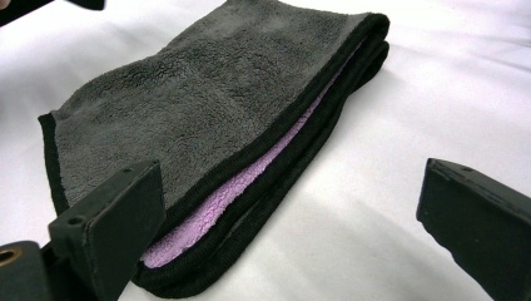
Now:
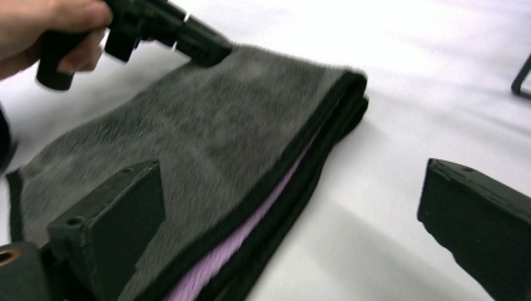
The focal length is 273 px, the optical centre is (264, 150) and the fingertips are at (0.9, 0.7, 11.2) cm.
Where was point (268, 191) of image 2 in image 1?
[291, 123]
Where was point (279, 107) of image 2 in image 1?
[302, 52]
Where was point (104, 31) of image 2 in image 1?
out of view
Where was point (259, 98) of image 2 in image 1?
[282, 46]
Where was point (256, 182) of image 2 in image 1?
[279, 116]
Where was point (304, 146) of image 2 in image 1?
[326, 83]
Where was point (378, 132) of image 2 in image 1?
[398, 78]
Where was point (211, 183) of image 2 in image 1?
[234, 119]
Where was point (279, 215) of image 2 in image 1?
[301, 147]
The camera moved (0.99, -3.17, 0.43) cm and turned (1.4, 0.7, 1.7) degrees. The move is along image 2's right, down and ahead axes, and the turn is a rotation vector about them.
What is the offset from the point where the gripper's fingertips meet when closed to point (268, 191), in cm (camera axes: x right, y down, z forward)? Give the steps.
In image 1: (291, 123)
Lens distortion: small
With the camera's turn undone = (291, 123) rotated by (-1.4, -0.7, -1.7) degrees = (287, 129)
Disparity in y = 129 - 191 = -62 px
Pixels from centre = 129 - 150 = -21 px
Depth = (focal length * move down - pixels from centre * move ahead) / disparity = (273 * (-3.17) - (-21) * 0.43) / (-62) = (-865.41 - (-9.03)) / (-62) = -856.38 / (-62) = 13.8 cm
Right of the camera = (x - centre x) * depth / focal length = (268 - 264) * 13.8 / 273 = 0.2 cm
Down from the camera = (y - centre y) * depth / focal length = (191 - 150) * 13.8 / 273 = 2.1 cm
From the fingertips = (right, down, depth) - fingertips = (0.2, 2.1, 13.8) - (0.9, 0.7, 11.2) = (-0.7, 1.4, 2.6) cm
Between the fingers? no
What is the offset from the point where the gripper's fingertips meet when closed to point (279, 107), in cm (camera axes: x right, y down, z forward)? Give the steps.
In image 1: (302, 52)
Lens distortion: small
With the camera's turn undone = (302, 52) rotated by (-1.4, -0.7, -1.7) degrees = (296, 59)
Disparity in y = 59 - 107 = -48 px
Pixels from centre = 59 - 150 = -91 px
Depth = (focal length * move down - pixels from centre * move ahead) / disparity = (273 * (-3.17) - (-91) * 0.43) / (-48) = (-865.41 - (-39.13)) / (-48) = -826.28 / (-48) = 17.2 cm
Right of the camera = (x - centre x) * depth / focal length = (279 - 264) * 17.2 / 273 = 0.9 cm
Down from the camera = (y - centre y) * depth / focal length = (107 - 150) * 17.2 / 273 = -2.7 cm
From the fingertips = (right, down, depth) - fingertips = (0.9, -2.7, 17.2) - (0.9, 0.7, 11.2) = (0.0, -3.4, 6.0) cm
Between the fingers? no
